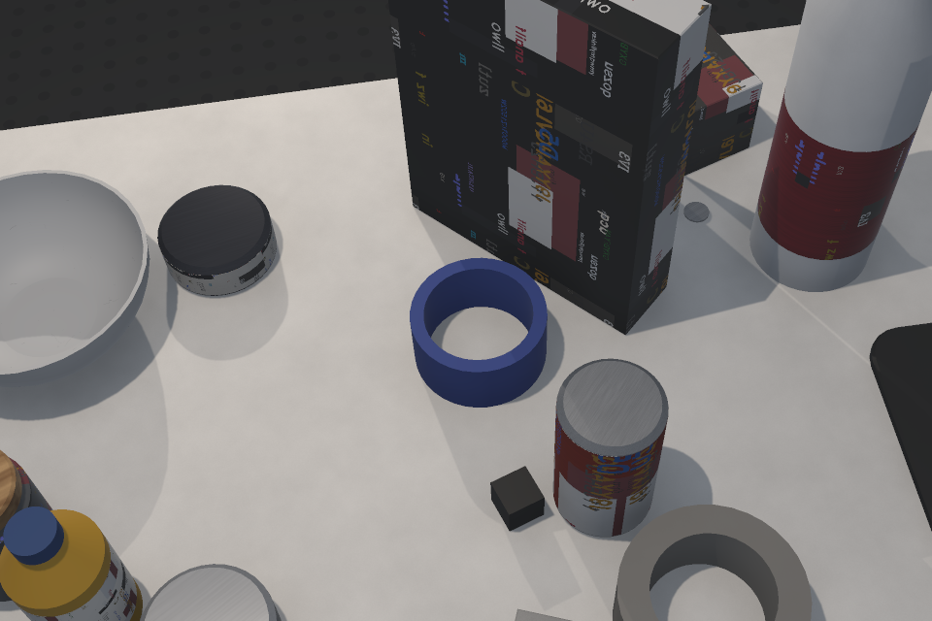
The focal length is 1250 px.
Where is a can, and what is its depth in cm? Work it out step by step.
Location: (217, 240)
Edges: (164, 260), (270, 220)
Apparent size = sqrt((270 - 164)^2 + (260 - 220)^2) = 113 px
True size ≈ 8.3 cm
Distance = focal length * true size / apparent size = 1250 * 8.3 / 113 = 91.8 cm
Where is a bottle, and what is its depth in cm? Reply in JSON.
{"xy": [65, 569], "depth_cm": 71.1}
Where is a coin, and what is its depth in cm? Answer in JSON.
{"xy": [696, 212], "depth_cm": 96.3}
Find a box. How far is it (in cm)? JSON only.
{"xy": [555, 135], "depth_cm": 78.8}
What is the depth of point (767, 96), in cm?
103.0
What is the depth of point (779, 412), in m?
0.864
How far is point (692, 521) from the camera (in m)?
0.770
